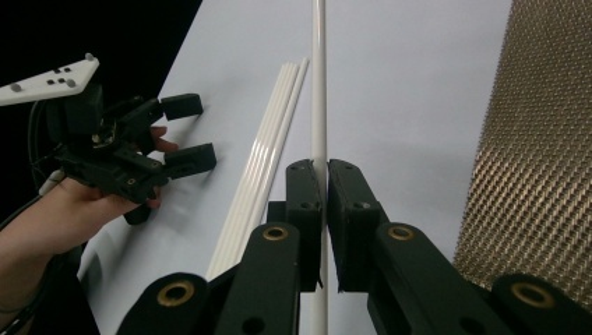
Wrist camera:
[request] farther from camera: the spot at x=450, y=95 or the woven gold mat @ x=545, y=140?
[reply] the spot at x=450, y=95
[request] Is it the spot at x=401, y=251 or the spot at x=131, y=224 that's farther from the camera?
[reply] the spot at x=131, y=224
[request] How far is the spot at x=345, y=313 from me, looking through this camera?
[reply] 13.2 cm
